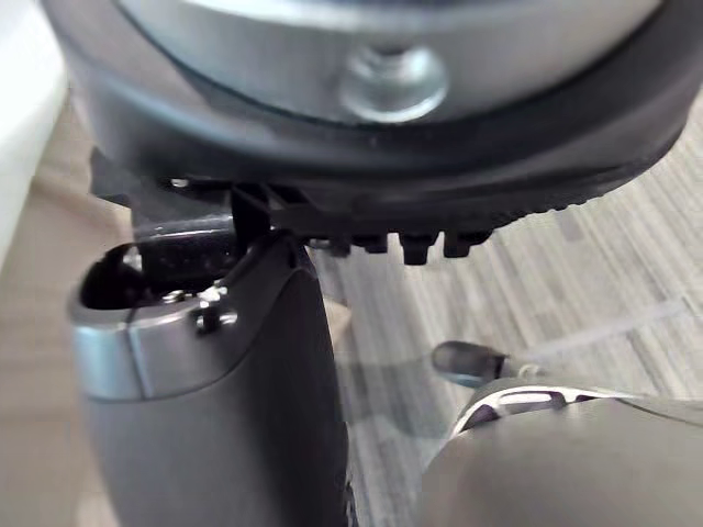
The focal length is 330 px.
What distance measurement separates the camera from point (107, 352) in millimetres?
46

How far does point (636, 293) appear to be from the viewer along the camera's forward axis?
590 millimetres

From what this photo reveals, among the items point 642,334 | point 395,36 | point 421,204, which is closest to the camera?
point 395,36

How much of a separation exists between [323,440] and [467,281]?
0.61m

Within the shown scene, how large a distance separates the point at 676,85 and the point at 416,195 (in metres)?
0.05

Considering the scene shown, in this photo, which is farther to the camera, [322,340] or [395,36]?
[322,340]

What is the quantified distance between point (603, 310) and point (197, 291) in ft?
2.33

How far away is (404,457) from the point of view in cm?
56.5

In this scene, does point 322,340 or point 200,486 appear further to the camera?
point 322,340

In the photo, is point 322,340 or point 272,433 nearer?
point 272,433

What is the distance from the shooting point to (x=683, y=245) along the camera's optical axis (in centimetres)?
59.8

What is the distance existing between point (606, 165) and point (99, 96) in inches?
3.47

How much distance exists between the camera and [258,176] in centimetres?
5.7

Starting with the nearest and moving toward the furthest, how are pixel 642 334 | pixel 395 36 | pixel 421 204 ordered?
pixel 395 36, pixel 421 204, pixel 642 334

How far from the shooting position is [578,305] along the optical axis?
0.60 metres

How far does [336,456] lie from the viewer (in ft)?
0.27

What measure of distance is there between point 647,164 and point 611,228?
2.346ft

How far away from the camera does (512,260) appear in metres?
0.65

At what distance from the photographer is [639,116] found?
56mm

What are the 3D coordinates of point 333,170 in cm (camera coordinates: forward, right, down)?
(5.6, -0.4, -1.6)

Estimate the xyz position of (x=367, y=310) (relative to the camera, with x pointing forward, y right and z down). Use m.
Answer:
(0.673, 0.019, 0.085)

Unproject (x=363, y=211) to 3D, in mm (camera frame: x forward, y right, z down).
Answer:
(71, 1, -12)

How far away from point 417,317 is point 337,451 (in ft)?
1.88
